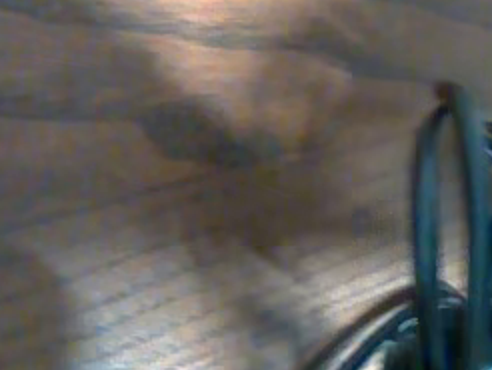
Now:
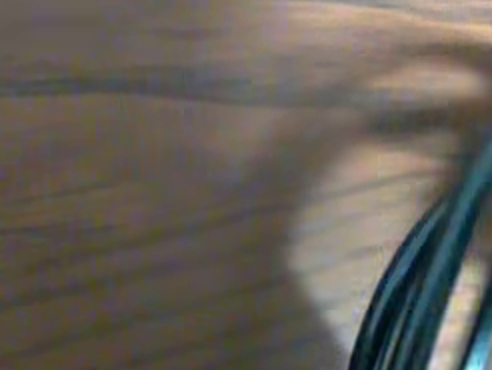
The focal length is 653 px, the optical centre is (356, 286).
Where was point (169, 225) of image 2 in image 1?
out of view
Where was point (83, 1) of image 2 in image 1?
out of view
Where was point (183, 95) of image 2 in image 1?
out of view
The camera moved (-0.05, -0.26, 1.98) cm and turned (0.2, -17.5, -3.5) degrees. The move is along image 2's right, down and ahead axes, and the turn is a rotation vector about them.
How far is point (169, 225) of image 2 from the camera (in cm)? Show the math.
Match in image 1: out of view, so can't triangulate
Depth ≈ 8.8 cm
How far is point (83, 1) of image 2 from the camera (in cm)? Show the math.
Match in image 1: out of view, so can't triangulate
Depth ≈ 7.8 cm
